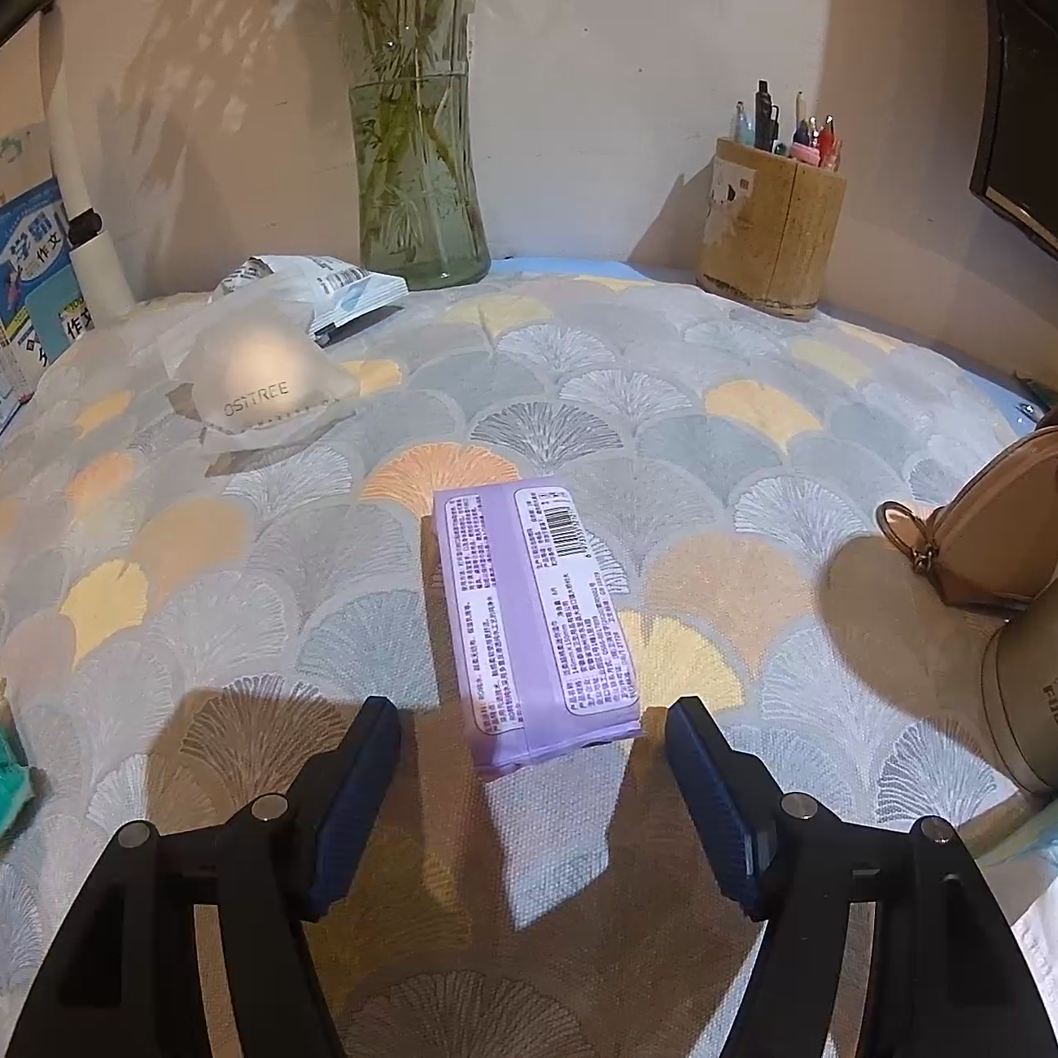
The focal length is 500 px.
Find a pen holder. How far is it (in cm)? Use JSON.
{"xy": [772, 229], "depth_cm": 23.1}
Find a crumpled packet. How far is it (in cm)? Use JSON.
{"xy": [321, 281], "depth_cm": 22.1}
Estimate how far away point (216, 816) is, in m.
0.104
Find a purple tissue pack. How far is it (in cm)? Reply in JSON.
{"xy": [536, 619], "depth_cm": 11.8}
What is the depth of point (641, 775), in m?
0.115
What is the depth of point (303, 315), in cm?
20.3
